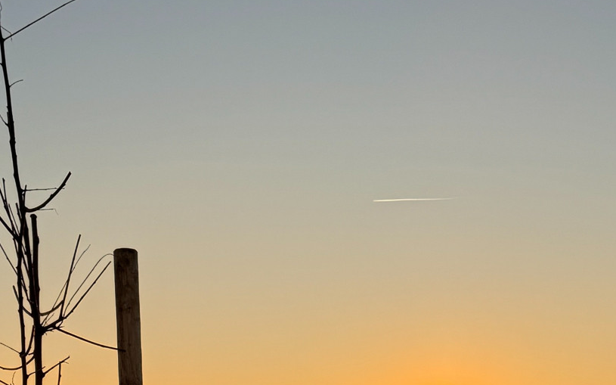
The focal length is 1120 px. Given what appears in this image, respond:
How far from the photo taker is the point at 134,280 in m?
4.74

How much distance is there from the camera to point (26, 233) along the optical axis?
15.6 feet

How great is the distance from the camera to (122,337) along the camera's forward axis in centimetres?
473

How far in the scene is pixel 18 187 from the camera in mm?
4767

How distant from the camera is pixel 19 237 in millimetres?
4770
